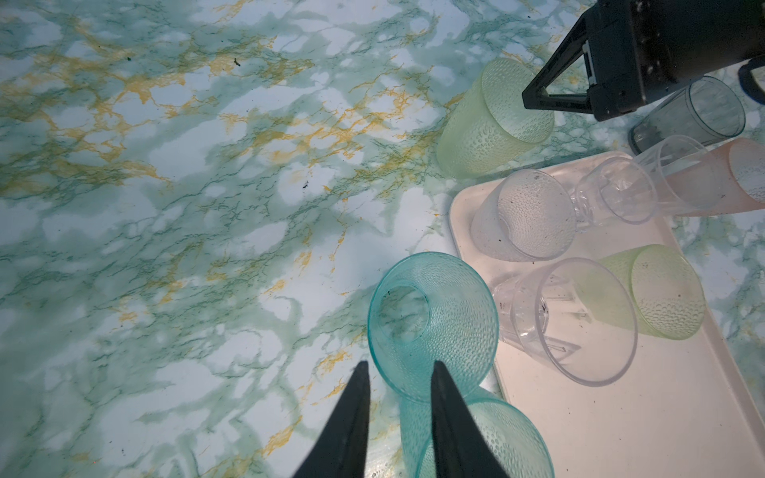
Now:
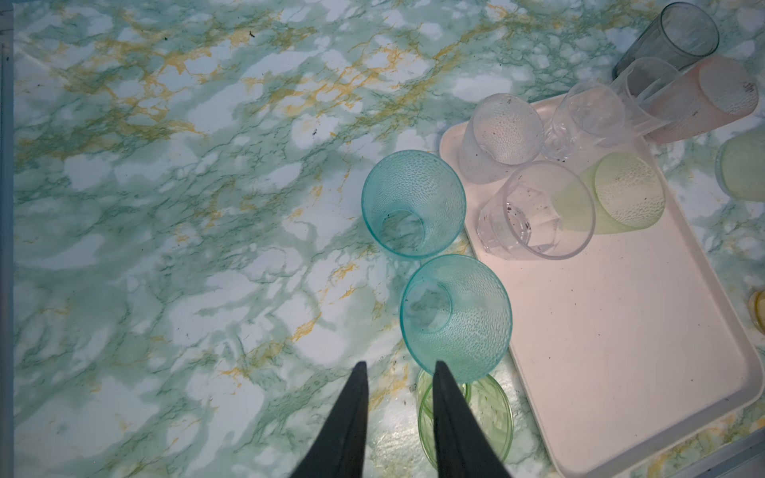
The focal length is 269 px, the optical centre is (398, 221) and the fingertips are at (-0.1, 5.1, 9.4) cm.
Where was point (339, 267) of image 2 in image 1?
[327, 355]
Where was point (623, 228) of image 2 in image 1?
[656, 332]
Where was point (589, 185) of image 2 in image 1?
[626, 285]
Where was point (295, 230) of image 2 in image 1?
[274, 307]
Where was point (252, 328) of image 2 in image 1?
[211, 438]
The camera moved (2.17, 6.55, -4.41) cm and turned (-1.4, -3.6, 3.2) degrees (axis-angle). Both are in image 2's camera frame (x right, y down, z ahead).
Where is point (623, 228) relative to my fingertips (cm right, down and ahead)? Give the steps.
In image 1: (656, 332)
Lens distortion: small
With the camera's turn undone = (656, 332) rotated by (1.4, 3.6, -3.2) degrees = (694, 316)
Parallax in y = 316 - 228 = 88 px
Pixels from centre = 316 - 221 = 95 px
Depth = (focal length * move down - pixels from centre * move ahead) / parallax = (269 * 6.55 - 95 * (-4.41)) / 88 = (1761.95 - (-418.95)) / 88 = 2180.9 / 88 = 24.8 cm
Right of the camera = (x - centre x) * depth / focal length = (623 - 398) * 24.8 / 269 = 20.7 cm
Down from the camera = (y - centre y) * depth / focal length = (228 - 221) * 24.8 / 269 = 0.6 cm
Offset = (right, down, depth) - fingertips = (20.7, 0.6, 24.8) - (-0.1, 5.1, 9.4) = (20.8, -4.5, 15.4) cm
Between the fingers? no
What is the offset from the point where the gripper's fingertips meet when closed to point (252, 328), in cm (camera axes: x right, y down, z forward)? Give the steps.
In image 1: (211, 438)
Lens distortion: small
With the camera's turn undone = (211, 438) rotated by (1.4, 3.6, -3.2) degrees = (250, 428)
Parallax in y = 428 - 328 = 100 px
Pixels from centre = 428 - 221 = 207 px
Depth = (focal length * move down - pixels from centre * move ahead) / parallax = (269 * 6.55 - 207 * (-4.41)) / 100 = (1761.95 - (-912.87)) / 100 = 2674.82 / 100 = 26.7 cm
Right of the camera ≈ -14.7 cm
Down from the camera ≈ 10.0 cm
Offset = (right, down, depth) - fingertips = (-14.7, 10.0, 26.7) - (-0.1, 5.1, 9.4) = (-14.6, 4.9, 17.3) cm
Between the fingers? no
